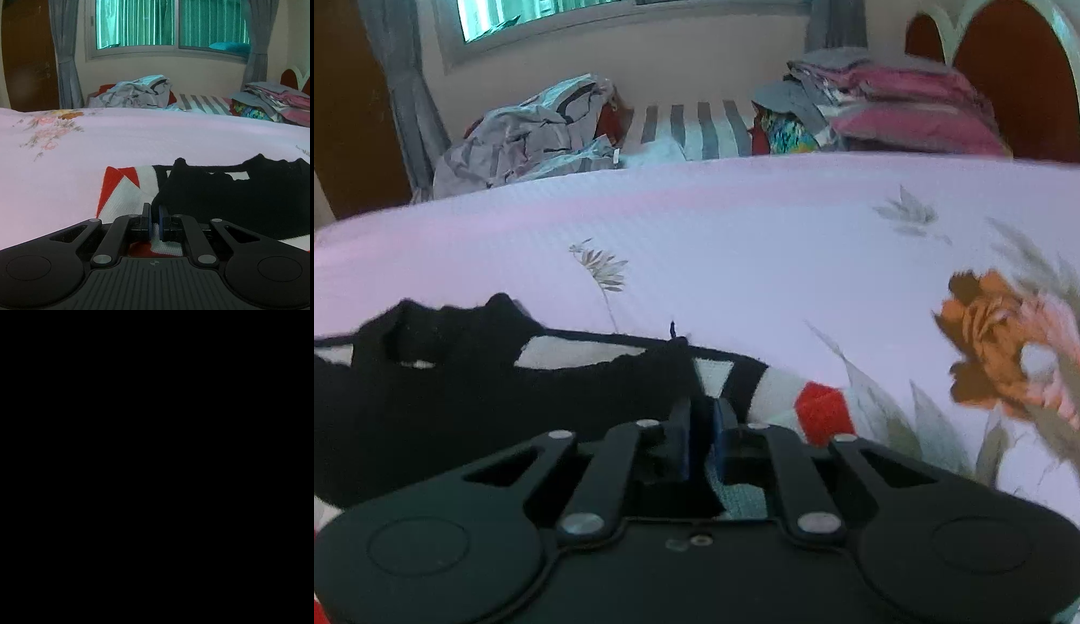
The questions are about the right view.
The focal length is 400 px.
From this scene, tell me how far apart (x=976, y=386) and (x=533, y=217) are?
331mm

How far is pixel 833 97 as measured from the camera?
736 mm

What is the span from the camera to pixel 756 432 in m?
0.097

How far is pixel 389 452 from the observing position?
0.156m

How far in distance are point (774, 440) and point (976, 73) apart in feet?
4.579

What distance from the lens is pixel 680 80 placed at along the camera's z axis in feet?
4.673

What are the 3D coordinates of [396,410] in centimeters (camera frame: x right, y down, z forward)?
(-17.1, 5.5, 17.6)

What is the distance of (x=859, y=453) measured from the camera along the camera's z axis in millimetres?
78

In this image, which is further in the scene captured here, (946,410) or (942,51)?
(942,51)

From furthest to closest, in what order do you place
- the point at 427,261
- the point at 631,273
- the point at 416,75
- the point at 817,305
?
the point at 416,75 > the point at 427,261 > the point at 631,273 > the point at 817,305

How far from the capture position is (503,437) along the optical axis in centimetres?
16.2

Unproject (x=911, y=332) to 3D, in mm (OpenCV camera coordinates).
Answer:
(113, 11, 191)

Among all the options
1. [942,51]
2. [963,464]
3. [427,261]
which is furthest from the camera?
[942,51]

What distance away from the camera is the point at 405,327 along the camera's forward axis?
0.220 meters

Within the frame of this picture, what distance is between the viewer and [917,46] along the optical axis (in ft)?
3.797

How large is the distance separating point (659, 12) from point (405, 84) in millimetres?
1141

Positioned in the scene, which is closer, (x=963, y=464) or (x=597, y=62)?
(x=963, y=464)

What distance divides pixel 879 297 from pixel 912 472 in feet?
0.519

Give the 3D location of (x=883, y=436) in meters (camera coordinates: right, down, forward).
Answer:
(0.080, 0.054, 0.154)

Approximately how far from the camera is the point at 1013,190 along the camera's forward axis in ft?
0.928

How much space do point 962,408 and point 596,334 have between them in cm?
18.9

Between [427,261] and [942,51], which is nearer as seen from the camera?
[427,261]

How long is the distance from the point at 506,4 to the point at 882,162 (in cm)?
186.7
